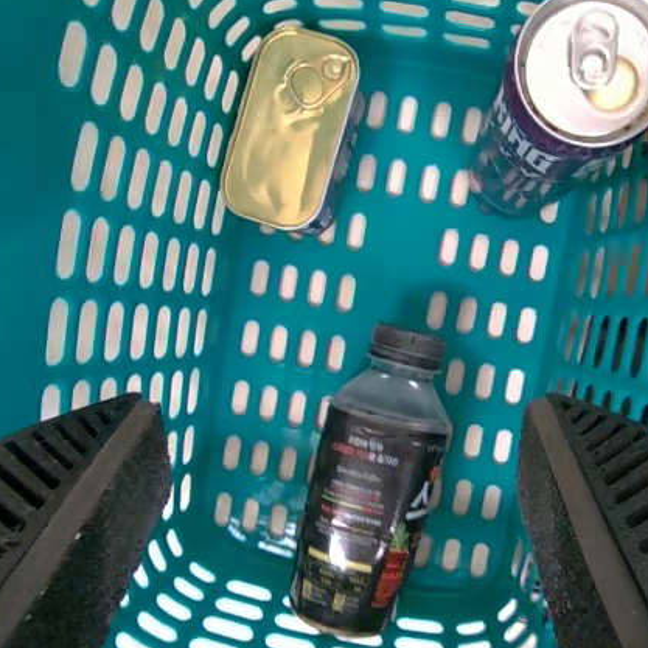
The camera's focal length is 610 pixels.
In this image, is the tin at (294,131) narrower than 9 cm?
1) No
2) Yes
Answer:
2
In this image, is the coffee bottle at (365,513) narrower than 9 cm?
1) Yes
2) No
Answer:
1
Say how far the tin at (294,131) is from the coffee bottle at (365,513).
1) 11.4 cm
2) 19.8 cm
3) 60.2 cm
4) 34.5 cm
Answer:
2
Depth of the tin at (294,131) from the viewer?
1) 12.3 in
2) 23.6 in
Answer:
1
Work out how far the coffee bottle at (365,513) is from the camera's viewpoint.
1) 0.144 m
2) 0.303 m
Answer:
2
